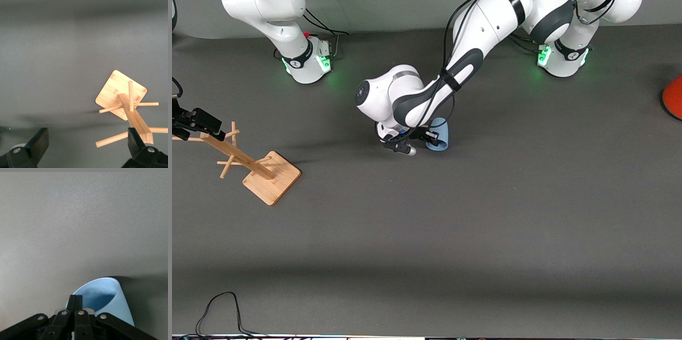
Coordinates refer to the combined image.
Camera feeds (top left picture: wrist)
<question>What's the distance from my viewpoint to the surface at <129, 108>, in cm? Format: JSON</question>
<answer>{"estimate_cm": 35.3}</answer>
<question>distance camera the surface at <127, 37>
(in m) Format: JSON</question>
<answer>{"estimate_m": 0.524}</answer>
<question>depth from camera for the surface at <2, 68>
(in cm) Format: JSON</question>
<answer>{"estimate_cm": 61.0}</answer>
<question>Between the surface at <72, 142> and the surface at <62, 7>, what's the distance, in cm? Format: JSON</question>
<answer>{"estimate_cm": 56.7}</answer>
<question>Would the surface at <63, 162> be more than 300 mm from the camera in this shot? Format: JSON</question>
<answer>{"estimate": true}</answer>
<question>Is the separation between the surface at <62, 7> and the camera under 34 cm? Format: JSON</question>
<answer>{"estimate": false}</answer>
